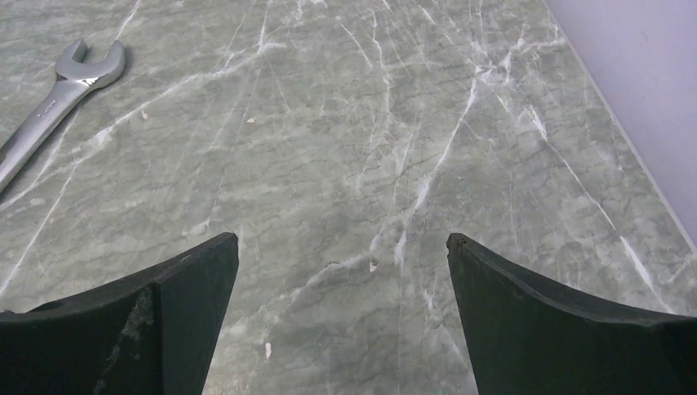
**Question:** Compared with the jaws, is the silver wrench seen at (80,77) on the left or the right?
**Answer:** Left

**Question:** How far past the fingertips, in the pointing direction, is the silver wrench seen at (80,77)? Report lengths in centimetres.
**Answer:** About 14.9 centimetres

